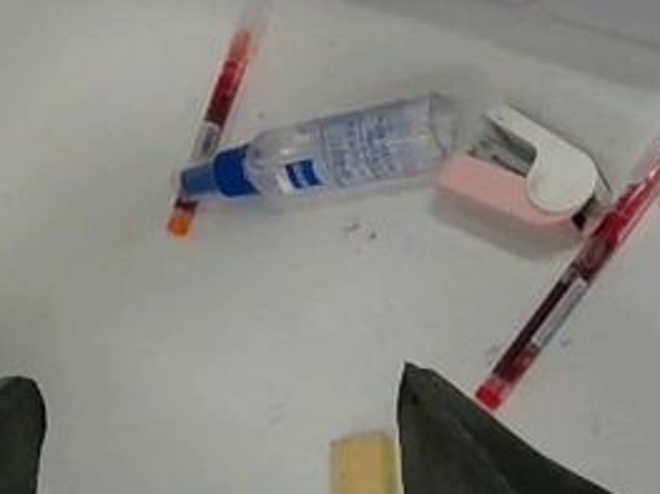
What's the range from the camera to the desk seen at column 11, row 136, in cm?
57.0 cm
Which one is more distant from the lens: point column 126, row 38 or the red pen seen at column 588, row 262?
Point column 126, row 38
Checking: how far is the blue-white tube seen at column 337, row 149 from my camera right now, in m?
0.419 m
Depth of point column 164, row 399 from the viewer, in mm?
439 mm
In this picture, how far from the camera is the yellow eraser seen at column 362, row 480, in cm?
37.3 cm
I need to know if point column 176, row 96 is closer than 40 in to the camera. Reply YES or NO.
YES
